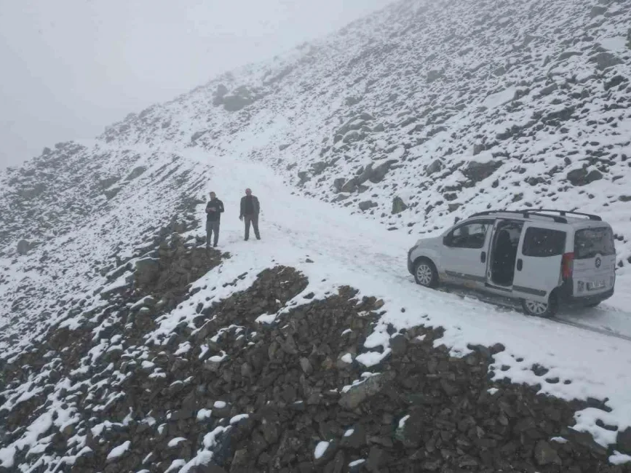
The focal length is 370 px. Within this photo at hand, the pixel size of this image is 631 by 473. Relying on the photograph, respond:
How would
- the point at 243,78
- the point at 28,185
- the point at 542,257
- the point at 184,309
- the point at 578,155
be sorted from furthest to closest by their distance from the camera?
the point at 243,78 → the point at 28,185 → the point at 578,155 → the point at 184,309 → the point at 542,257

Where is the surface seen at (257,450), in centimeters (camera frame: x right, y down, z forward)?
(-84, 306, 529)

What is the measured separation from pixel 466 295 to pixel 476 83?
1851cm

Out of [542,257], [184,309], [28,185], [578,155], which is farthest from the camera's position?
[28,185]

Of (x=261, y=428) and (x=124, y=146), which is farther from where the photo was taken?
(x=124, y=146)

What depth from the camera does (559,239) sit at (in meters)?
6.77

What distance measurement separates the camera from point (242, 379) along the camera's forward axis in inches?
261

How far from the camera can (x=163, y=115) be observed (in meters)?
49.5

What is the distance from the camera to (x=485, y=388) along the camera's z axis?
5051mm

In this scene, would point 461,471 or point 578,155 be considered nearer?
point 461,471

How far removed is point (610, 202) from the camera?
11.0 metres

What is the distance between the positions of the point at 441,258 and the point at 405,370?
3.82m

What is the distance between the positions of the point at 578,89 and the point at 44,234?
31.8m

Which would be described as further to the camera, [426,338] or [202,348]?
[202,348]

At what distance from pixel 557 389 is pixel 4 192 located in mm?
44797

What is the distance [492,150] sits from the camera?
1566cm

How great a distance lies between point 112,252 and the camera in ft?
55.0

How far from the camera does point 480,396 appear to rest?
4.95 m

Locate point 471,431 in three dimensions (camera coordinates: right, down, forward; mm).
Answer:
(1924, 2410, 4624)

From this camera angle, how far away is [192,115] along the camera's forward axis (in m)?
46.8

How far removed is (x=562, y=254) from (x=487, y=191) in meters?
8.00

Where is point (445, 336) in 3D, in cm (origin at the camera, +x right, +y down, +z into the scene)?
(210, 162, 604)

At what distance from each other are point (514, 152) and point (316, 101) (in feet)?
78.7
